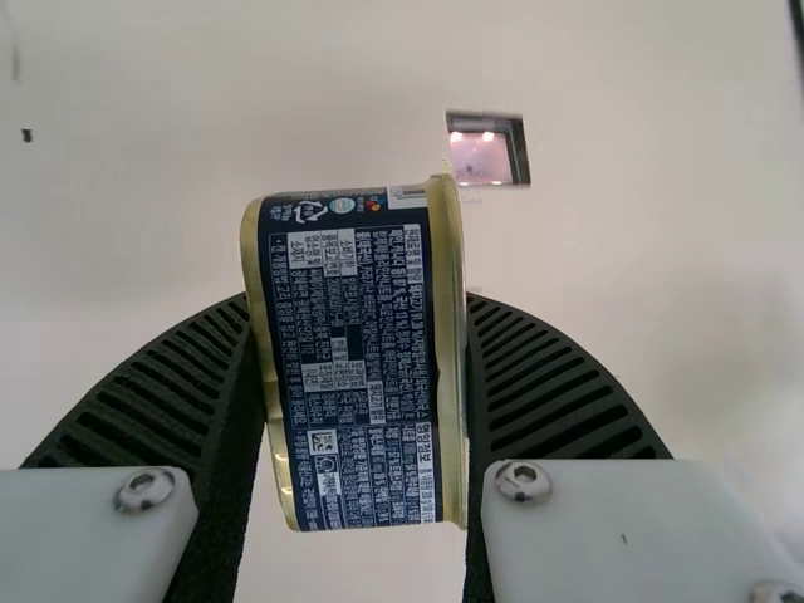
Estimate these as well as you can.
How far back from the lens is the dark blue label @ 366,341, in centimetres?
11.2 centimetres
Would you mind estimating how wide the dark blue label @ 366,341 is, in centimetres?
3.7 centimetres
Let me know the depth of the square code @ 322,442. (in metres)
0.118 metres
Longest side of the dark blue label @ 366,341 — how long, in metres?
0.083 metres
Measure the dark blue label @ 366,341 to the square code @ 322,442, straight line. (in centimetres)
2.8 centimetres
